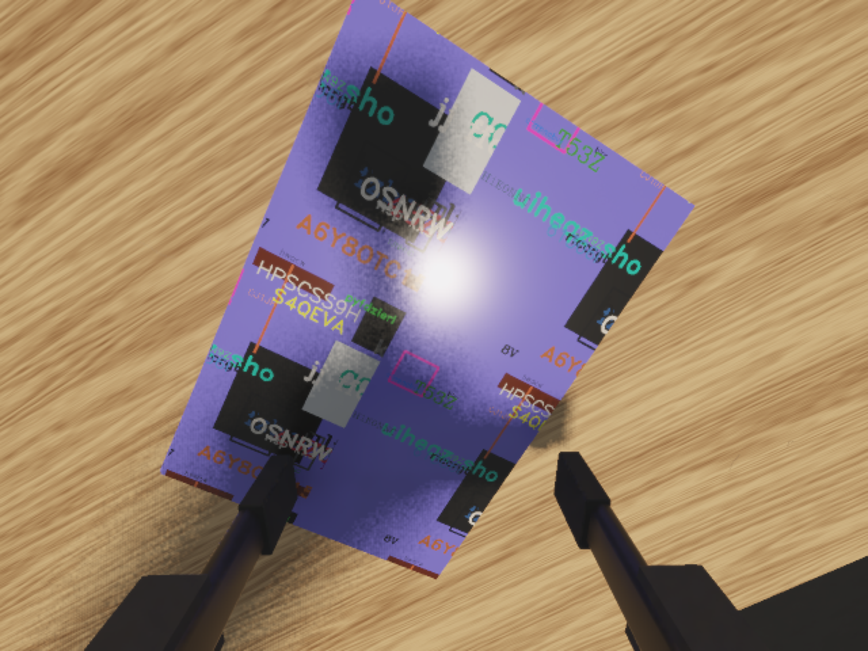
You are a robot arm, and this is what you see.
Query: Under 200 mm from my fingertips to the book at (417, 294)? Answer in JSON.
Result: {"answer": true}
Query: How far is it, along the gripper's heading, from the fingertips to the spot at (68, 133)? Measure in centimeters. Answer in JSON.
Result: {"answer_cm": 2.9}
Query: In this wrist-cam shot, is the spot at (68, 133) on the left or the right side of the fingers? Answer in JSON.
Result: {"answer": "left"}
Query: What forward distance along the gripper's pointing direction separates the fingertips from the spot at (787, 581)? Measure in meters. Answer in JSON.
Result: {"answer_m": 0.029}
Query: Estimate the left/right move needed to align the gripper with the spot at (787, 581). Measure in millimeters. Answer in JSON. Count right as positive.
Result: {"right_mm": 214}
